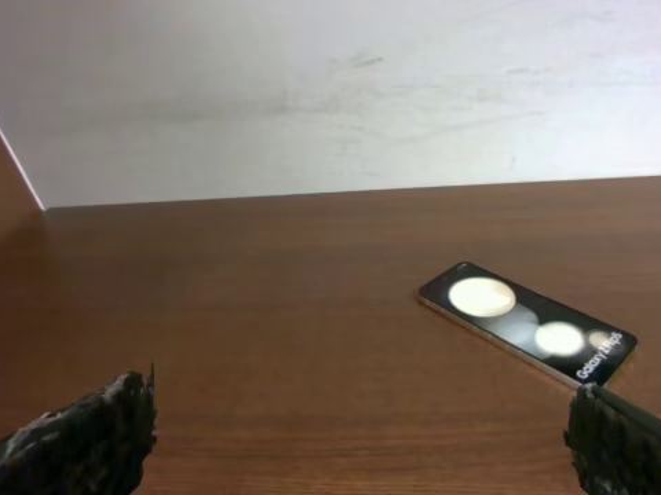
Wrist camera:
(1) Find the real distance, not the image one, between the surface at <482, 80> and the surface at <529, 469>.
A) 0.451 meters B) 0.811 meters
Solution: A
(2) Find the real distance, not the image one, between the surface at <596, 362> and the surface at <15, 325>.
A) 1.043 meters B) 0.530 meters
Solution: B
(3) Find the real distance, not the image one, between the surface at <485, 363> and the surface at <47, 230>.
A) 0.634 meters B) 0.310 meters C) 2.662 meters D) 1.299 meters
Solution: A
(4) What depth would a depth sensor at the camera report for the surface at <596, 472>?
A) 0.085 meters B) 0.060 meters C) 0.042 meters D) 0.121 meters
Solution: A
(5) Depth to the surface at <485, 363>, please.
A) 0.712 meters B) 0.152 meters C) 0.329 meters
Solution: C
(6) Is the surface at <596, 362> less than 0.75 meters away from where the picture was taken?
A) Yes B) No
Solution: A
